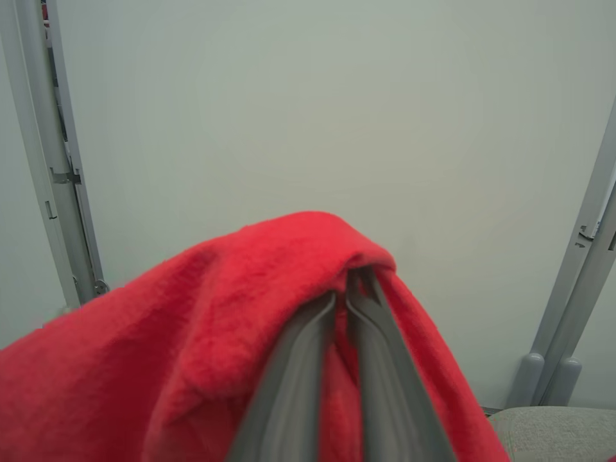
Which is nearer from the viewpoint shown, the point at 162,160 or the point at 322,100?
the point at 322,100

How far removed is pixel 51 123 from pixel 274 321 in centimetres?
73.6

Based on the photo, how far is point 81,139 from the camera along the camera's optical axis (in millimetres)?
662

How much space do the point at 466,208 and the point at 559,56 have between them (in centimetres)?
26.0

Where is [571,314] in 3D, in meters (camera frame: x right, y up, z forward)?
(0.485, -0.154, 0.537)

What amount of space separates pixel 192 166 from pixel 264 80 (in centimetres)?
21.9

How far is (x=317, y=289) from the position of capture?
0.087m

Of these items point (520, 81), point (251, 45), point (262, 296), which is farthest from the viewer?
point (251, 45)

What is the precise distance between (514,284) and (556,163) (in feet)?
0.725

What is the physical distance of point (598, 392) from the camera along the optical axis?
1.846 feet

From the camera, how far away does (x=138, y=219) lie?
0.698 metres

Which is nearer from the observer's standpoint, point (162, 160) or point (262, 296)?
point (262, 296)

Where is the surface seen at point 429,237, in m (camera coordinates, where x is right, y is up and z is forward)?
(0.222, -0.011, 0.558)

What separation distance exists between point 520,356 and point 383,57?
23.95 inches

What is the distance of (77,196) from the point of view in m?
0.700

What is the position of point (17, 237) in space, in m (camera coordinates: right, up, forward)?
(-0.496, -0.011, 0.551)

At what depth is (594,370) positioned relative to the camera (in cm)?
55.2

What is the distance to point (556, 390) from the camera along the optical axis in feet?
1.881

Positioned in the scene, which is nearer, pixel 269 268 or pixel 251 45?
pixel 269 268

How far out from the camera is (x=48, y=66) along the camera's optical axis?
1.879 ft

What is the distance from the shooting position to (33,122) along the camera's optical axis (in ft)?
1.804

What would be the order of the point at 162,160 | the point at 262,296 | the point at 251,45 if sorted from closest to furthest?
1. the point at 262,296
2. the point at 251,45
3. the point at 162,160

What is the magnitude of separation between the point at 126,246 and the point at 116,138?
0.780 feet
